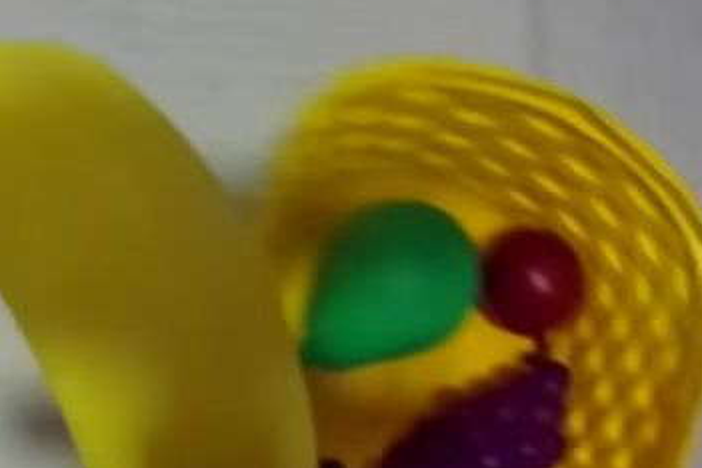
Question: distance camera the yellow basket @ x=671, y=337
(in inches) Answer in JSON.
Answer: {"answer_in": 10.7}

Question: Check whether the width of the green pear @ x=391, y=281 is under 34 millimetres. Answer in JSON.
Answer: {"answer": false}

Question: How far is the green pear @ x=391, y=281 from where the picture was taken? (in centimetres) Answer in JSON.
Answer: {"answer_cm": 28.2}

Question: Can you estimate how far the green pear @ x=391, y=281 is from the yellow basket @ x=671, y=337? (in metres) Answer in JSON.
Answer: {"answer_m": 0.115}

